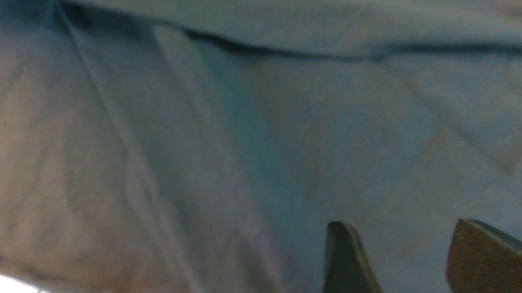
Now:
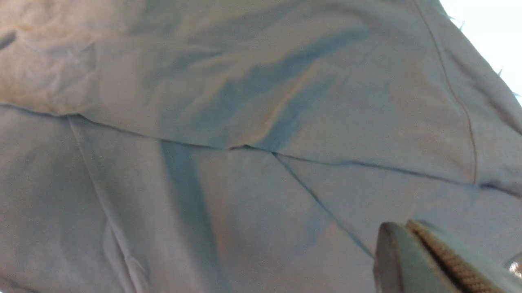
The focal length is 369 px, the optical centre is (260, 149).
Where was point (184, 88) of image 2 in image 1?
out of view
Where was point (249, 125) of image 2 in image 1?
out of view
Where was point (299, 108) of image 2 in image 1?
out of view
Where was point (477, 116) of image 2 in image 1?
out of view
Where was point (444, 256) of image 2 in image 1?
on the gripper
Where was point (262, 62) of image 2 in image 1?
out of view
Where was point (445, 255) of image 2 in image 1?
on the gripper
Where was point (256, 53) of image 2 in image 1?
out of view
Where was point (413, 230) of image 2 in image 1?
on the gripper
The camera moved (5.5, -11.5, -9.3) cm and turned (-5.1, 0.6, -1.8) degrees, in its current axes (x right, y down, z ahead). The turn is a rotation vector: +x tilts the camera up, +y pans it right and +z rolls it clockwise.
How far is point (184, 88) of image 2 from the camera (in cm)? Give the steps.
In image 1: out of view, so can't triangulate
Depth ≈ 33.3 cm
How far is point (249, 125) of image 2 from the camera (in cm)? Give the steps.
In image 1: out of view, so can't triangulate
Depth ≈ 33.0 cm
